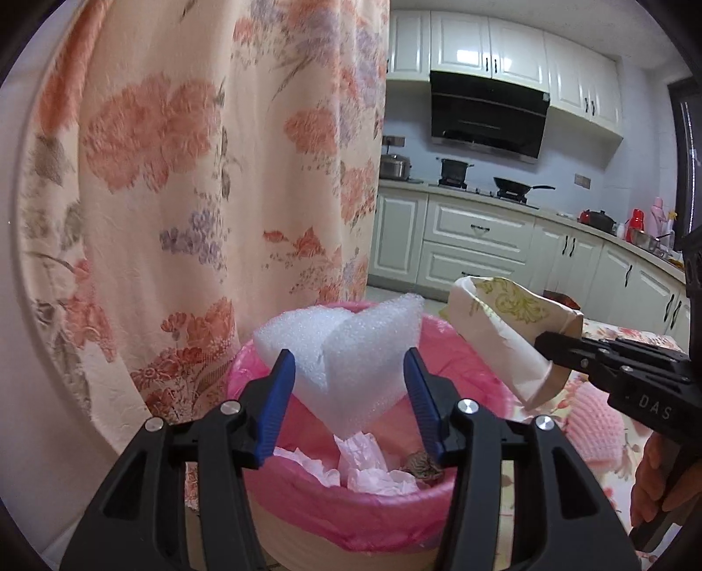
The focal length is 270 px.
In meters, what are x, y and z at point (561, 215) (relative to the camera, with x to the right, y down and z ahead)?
(1.757, -0.618, 1.682)

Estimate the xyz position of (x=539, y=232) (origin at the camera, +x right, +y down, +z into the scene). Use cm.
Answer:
(122.3, -36.6, 140.6)

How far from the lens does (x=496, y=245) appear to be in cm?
155.9

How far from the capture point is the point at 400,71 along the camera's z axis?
1.502 metres

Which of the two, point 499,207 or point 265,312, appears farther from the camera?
point 499,207

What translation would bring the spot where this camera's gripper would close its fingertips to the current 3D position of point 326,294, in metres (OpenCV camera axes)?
(-0.036, -0.026, 0.287)

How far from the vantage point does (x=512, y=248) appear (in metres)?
1.521

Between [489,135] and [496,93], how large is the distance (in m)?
0.357

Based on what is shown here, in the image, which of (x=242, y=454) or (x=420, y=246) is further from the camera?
(x=420, y=246)

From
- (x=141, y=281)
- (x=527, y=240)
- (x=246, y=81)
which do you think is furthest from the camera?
(x=527, y=240)

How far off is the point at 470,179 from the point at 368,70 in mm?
1816

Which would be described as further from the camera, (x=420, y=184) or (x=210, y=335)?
(x=420, y=184)

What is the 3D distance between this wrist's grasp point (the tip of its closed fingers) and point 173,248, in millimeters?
157

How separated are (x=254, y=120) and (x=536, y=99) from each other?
207.0cm

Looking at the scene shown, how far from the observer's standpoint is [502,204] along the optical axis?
1445mm

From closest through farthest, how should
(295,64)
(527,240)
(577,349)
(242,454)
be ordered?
(242,454)
(577,349)
(295,64)
(527,240)

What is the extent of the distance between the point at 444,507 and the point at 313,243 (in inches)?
13.23

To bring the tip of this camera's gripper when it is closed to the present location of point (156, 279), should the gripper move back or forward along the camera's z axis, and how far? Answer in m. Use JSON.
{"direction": "forward", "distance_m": 0.039}

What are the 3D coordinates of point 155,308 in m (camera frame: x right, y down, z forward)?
(-0.153, 0.015, 0.174)

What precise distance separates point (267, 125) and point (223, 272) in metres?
0.183

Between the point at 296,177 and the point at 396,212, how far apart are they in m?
1.520

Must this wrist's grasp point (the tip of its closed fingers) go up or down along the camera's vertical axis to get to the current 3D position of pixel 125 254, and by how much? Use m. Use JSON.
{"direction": "up", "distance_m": 0.060}

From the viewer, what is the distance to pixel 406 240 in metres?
1.787

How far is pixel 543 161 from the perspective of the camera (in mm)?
1610

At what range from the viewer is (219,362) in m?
0.229

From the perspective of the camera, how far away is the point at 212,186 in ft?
0.605

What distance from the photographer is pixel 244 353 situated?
0.214 m
